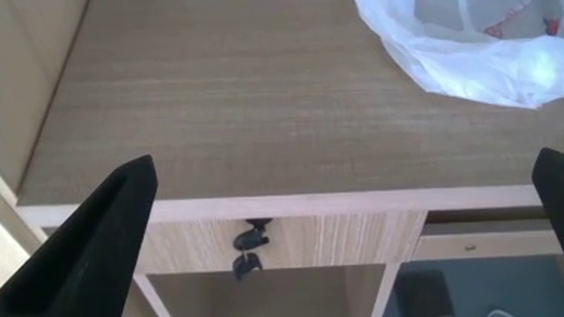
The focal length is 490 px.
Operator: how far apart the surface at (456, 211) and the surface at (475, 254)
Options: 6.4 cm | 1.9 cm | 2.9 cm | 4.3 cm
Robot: 6.4 cm
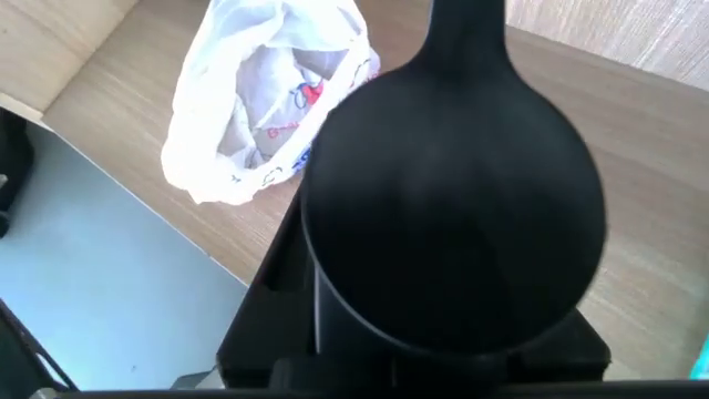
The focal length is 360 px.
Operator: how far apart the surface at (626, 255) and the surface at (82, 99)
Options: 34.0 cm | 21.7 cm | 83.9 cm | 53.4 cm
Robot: 83.9 cm
